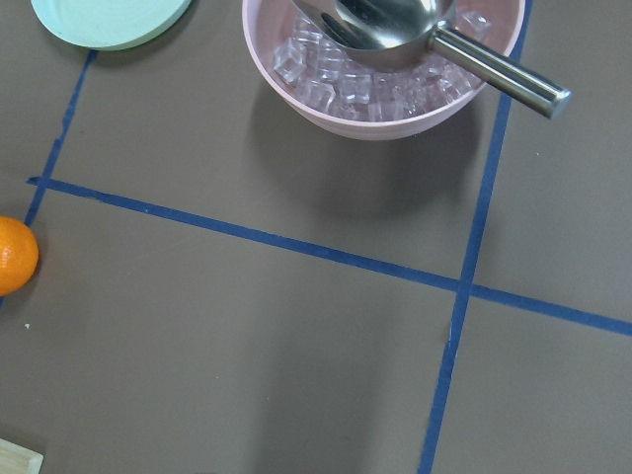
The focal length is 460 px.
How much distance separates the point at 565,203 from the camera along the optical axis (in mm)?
375

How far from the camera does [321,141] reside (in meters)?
0.413

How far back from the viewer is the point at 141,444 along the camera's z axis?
0.381 meters

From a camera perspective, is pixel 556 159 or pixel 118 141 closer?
pixel 556 159

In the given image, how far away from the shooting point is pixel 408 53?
0.315 m

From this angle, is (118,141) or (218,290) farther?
(118,141)

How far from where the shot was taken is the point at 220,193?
1.366 ft

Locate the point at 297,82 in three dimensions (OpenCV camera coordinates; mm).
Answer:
(-16, -123, 367)

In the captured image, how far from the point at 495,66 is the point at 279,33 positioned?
18.0 cm

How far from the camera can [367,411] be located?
364mm

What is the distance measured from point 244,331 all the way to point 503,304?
214 millimetres

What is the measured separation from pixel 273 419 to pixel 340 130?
0.235 meters

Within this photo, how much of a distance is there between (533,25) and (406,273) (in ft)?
0.829

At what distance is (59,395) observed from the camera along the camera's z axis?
39.8 centimetres

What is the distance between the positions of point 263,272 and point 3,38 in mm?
385

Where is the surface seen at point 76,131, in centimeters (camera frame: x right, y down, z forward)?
(-23.7, -10.2, 44.8)

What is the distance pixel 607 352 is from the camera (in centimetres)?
35.0

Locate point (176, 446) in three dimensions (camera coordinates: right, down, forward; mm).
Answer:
(-116, 175, 377)

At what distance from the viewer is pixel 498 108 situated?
0.398 metres

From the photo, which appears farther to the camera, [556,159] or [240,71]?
[240,71]

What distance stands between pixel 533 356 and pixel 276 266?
0.219 m
